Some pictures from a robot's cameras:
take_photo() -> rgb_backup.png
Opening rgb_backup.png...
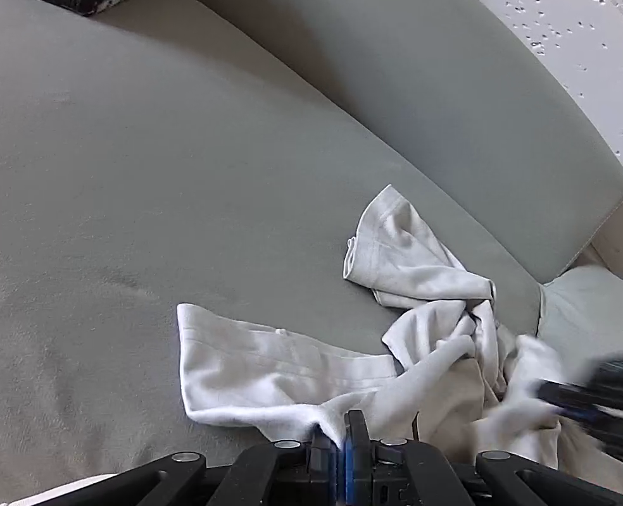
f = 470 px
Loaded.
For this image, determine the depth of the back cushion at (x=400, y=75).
Roughly 60.1 centimeters from the viewpoint.
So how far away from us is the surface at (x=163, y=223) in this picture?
34.5 centimeters or so.
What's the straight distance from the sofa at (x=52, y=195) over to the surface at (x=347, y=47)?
It comes to 44.4 centimeters.
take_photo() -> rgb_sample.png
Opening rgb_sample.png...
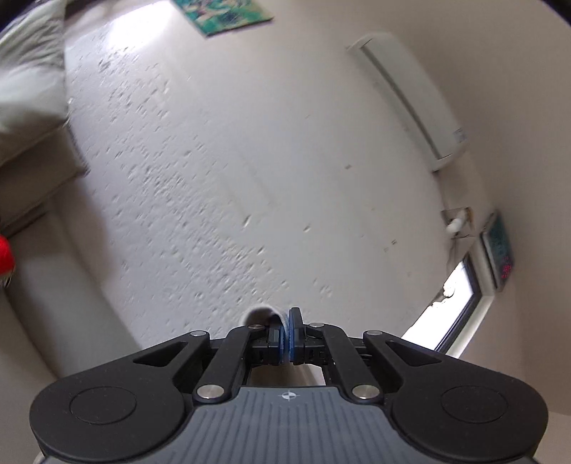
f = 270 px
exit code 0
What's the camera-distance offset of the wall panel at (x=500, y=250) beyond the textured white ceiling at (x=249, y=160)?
That's about 54.2 centimeters.
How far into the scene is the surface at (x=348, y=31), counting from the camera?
It's about 120.1 centimeters away.
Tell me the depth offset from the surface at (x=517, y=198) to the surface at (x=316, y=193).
Just about -30.6 centimeters.
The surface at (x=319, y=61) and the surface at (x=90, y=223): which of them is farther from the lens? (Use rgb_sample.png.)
The surface at (x=319, y=61) lies farther out.
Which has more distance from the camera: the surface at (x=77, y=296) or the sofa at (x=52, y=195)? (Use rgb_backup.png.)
Looks like the sofa at (x=52, y=195).
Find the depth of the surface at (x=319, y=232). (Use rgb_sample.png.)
Around 102.2 centimeters.
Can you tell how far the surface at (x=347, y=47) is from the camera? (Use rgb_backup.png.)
Around 59.8 centimeters.
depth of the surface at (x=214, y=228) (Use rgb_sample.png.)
Approximately 90.4 centimeters.
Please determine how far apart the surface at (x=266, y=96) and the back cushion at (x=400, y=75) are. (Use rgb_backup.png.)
My estimate is 18.7 centimeters.
